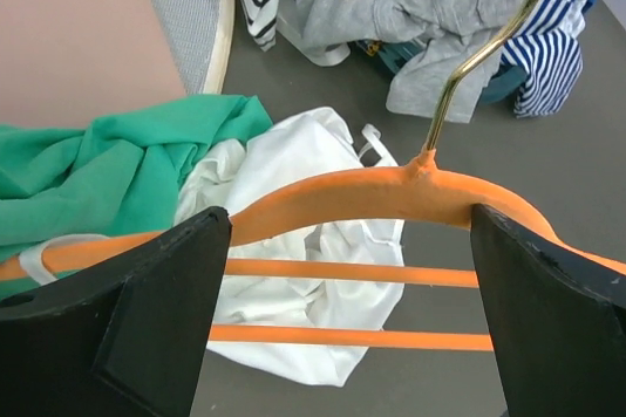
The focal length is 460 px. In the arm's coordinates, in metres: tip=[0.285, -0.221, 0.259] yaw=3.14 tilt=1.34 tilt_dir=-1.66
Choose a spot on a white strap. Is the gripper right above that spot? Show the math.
White strap: at (29, 259)
Going straight down, the gripper lands at: (347, 216)
Gap right in the image ≈ -0.105 m
Gap up in the image ≈ -0.009 m
Image right, in the arm's axes = (cos(yaw), sin(yaw)) = (cos(3.14), sin(3.14)) = (-1.000, 0.002)
Image up, in the arm's axes = (-sin(yaw), cos(yaw)) = (-0.002, -1.000)
Move = gap right · image right + gap up · image up = -0.105 · (-1.000, 0.002) + (-0.009) · (-0.002, -1.000) = (0.105, 0.009) m
Target = tip + move = (0.285, -0.221) + (0.105, 0.009) = (0.390, -0.212) m
Length of the move = √(0.105² + 0.009²) = 0.105 m
Lined up (within 0.02 m)? 0.105 ≥ 0.02, so no
